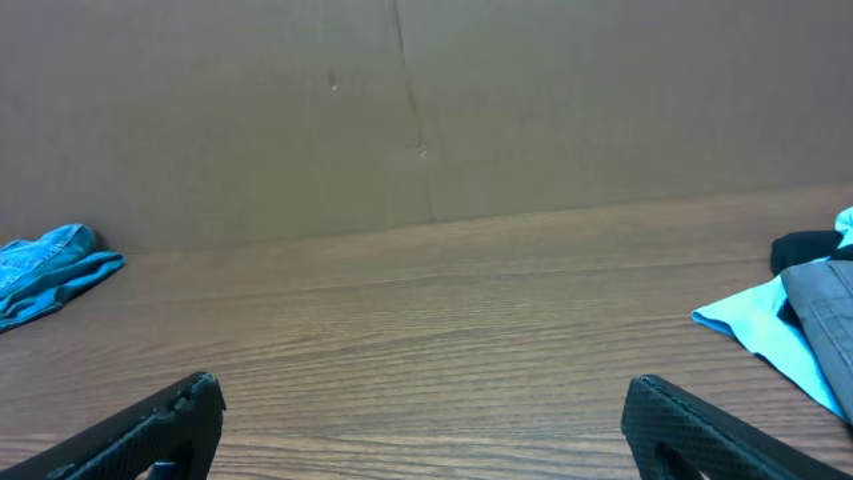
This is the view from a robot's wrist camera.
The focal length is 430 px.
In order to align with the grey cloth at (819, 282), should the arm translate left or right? right
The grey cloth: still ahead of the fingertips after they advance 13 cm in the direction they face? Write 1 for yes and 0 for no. 1
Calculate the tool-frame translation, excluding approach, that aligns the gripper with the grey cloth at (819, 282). right: 29.5 cm and down: 9.1 cm
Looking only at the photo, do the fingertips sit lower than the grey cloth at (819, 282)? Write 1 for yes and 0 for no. 1
